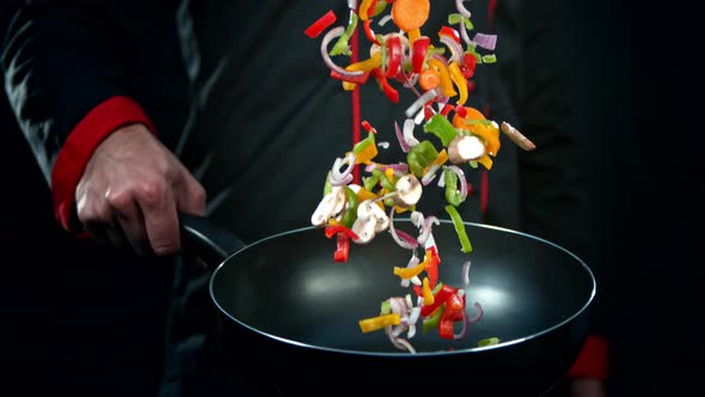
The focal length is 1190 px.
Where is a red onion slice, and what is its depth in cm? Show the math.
Position in the image: (328, 56)
Edges: (328, 31), (344, 75)
Size in the image = sqrt((344 - 328)**2 + (75 - 31)**2) = 47 px
Real size ~ 3.7 cm
Depth = focal length * real size / size in the image = 1190 * 3.7 / 47 = 93.7 cm
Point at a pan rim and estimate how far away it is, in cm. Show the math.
Position in the image: (412, 354)
Edges: (215, 304), (595, 293)
Size in the image = sqrt((595 - 215)**2 + (304 - 293)**2) = 380 px
Real size ~ 24.8 cm
Depth = focal length * real size / size in the image = 1190 * 24.8 / 380 = 77.7 cm
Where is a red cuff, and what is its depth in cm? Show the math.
Position in the image: (86, 147)
Edges: (54, 213), (124, 97)
Size in the image = sqrt((124 - 54)**2 + (213 - 97)**2) = 135 px
Real size ~ 13.2 cm
Depth = focal length * real size / size in the image = 1190 * 13.2 / 135 = 116.4 cm
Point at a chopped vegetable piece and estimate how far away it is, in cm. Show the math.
Position in the image: (459, 228)
Edges: (449, 206), (469, 251)
Size in the image = sqrt((469 - 449)**2 + (251 - 206)**2) = 49 px
Real size ~ 3.9 cm
Depth = focal length * real size / size in the image = 1190 * 3.9 / 49 = 94.7 cm
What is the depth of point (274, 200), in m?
1.23
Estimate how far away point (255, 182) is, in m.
1.23
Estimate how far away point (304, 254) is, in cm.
105.3
